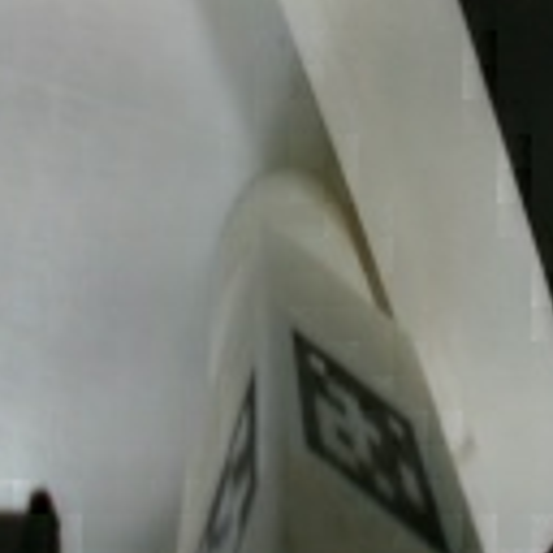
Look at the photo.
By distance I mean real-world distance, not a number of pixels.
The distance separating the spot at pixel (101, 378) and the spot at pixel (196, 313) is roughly 0.9 in.
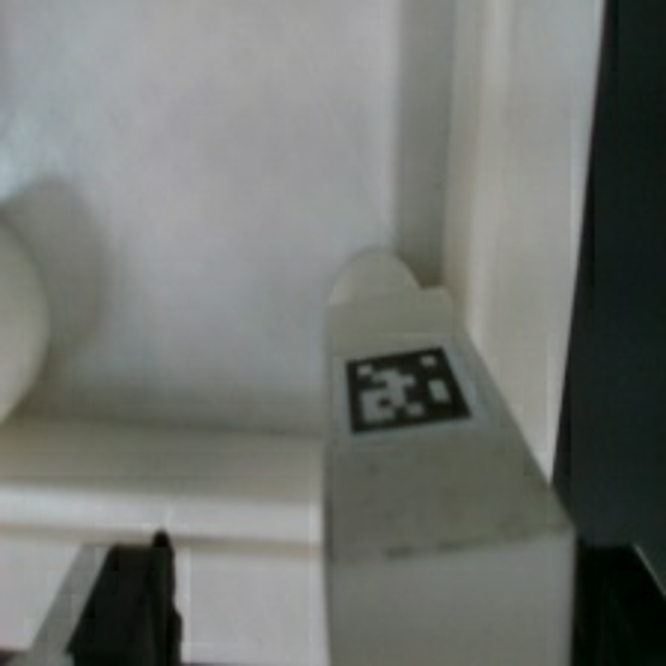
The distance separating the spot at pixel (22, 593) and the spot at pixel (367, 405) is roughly 4.1 in.
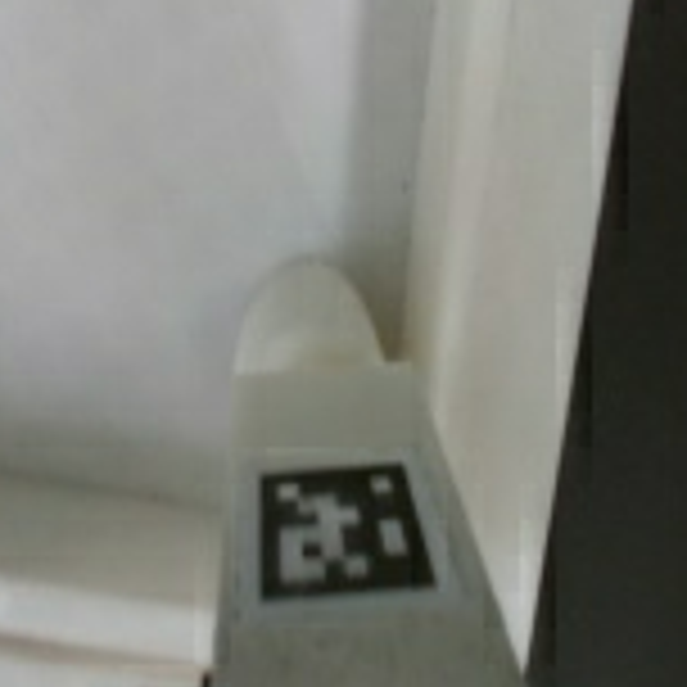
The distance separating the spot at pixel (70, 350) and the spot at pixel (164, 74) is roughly 1.5 in.
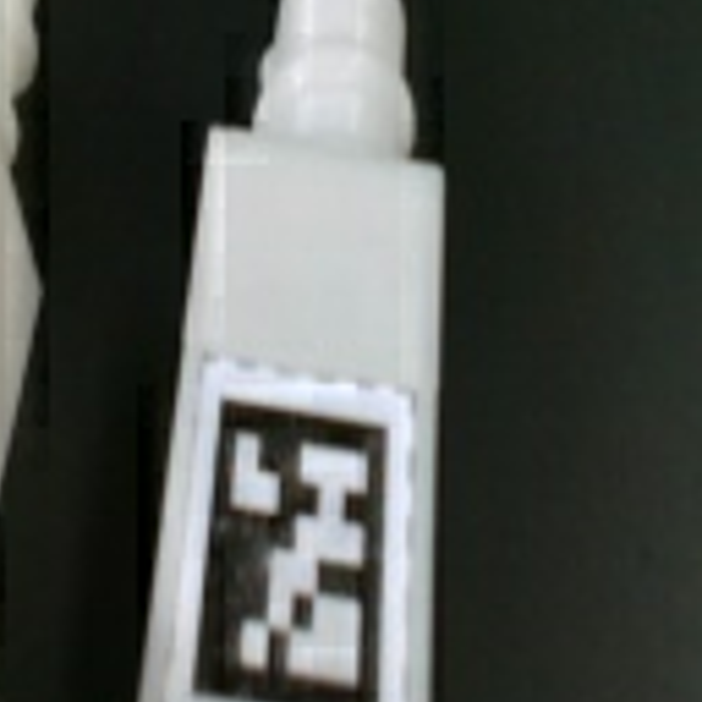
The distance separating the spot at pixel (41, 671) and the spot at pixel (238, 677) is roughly 1.8 in.
